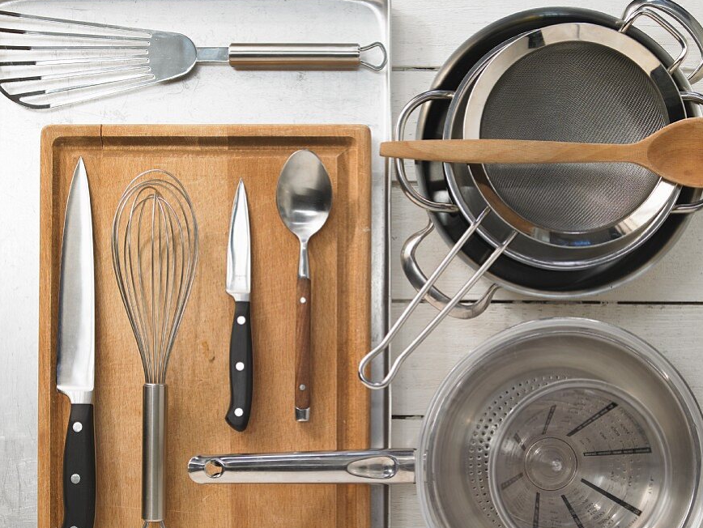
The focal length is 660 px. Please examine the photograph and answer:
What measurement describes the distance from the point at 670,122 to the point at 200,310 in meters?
0.39

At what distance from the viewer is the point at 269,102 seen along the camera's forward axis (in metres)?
0.56

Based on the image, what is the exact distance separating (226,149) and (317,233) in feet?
0.34

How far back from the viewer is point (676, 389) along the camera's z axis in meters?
0.49

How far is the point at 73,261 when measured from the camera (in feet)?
1.75

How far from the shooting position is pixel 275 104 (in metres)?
0.56

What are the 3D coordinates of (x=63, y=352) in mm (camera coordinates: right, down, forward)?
(-229, 71, 521)

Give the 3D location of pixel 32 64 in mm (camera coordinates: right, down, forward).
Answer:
(-269, -168, 563)

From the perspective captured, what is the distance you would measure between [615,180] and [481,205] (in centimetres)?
11

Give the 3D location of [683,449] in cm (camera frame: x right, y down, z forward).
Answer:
(25, 14, 49)

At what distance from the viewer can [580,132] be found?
50cm

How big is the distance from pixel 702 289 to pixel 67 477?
537 mm

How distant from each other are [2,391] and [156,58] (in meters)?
0.30

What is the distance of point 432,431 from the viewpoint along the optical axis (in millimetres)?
482

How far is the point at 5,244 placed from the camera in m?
0.55

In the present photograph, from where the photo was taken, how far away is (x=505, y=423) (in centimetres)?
45

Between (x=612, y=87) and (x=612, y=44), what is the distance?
1.2 inches

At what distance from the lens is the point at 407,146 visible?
469 millimetres
